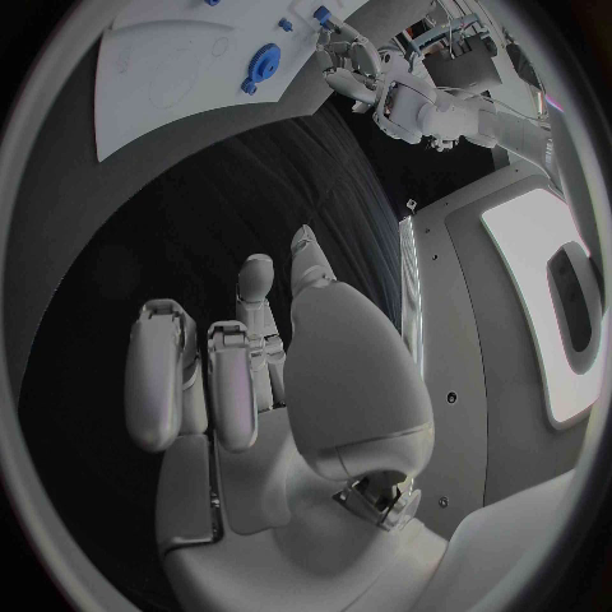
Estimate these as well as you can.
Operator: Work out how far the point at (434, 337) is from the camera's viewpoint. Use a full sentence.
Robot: The camera sees the point at (434, 337) at a depth of 125 centimetres.
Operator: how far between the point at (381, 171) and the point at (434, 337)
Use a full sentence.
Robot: Between the point at (381, 171) and the point at (434, 337), the distance is 216 centimetres.
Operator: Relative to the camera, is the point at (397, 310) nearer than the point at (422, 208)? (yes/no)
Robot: yes
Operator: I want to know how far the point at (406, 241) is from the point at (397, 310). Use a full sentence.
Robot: The distance of the point at (406, 241) from the point at (397, 310) is about 131 centimetres.
